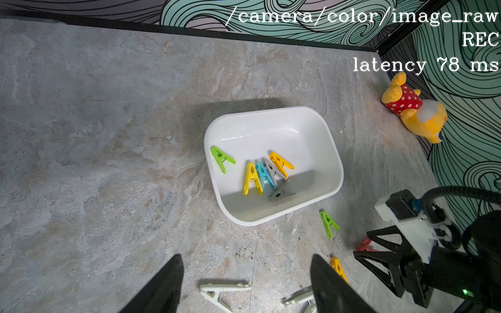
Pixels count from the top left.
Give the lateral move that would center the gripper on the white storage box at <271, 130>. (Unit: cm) right: 5.1 cm
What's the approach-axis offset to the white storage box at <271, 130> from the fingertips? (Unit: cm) 29.4 cm
